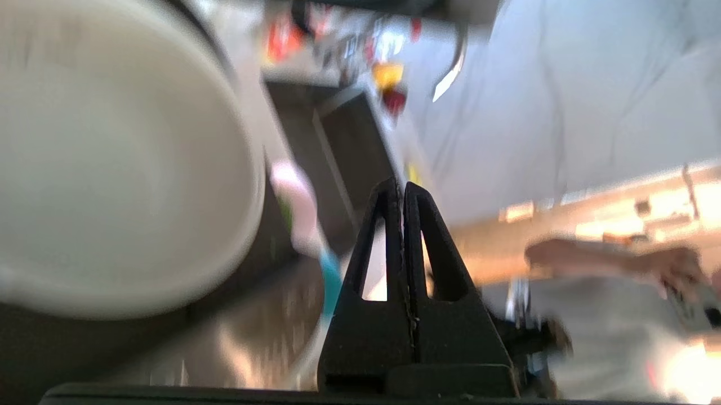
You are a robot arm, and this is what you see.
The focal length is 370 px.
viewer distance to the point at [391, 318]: 3.3 inches.
